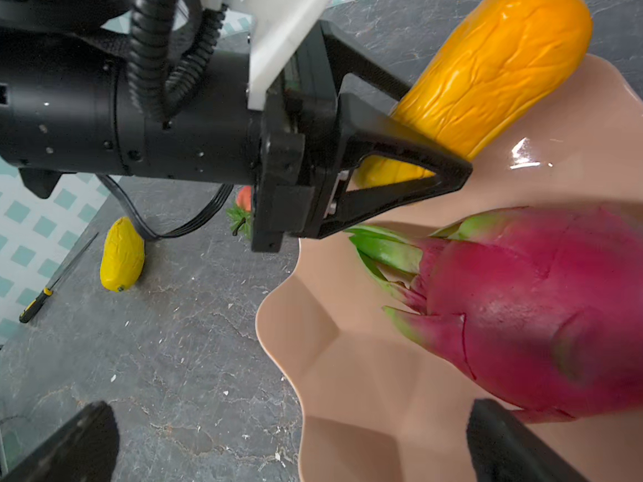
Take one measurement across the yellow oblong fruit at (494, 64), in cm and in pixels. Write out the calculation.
Real size ≈ 4.7 cm
Opposite edges: (456, 28), (534, 103)
Size in pixels = √((534 − 456)² + (103 − 28)²) = 108 px
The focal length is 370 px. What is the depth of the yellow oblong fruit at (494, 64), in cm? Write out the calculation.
Distance from the camera = focal length × real size ÷ size in pixels = 370 × 4.7 ÷ 108 = 16.1 cm
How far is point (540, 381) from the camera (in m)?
0.15
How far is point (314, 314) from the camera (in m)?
0.25
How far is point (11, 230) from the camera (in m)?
0.67
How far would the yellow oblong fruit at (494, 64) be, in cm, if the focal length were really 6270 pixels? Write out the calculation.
Distance from the camera = focal length × real size ÷ size in pixels = 6270 × 4.7 ÷ 108 = 272.9 cm
